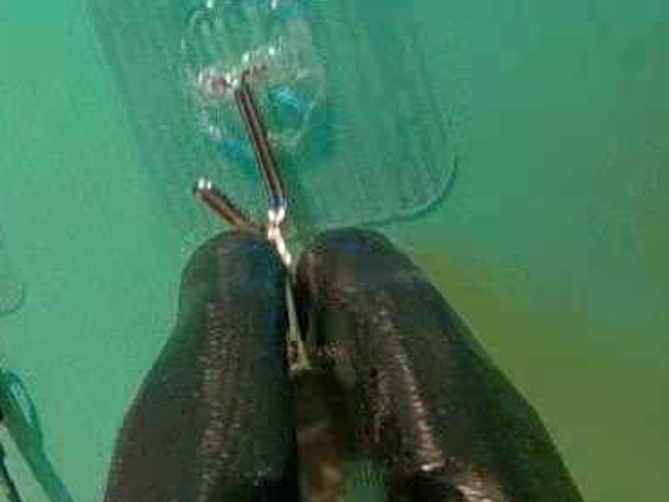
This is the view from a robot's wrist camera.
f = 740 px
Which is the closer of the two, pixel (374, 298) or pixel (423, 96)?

pixel (374, 298)

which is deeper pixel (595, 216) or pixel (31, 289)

pixel (31, 289)

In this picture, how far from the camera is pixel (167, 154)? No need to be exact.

roughly 5in

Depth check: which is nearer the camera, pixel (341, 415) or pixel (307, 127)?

pixel (341, 415)

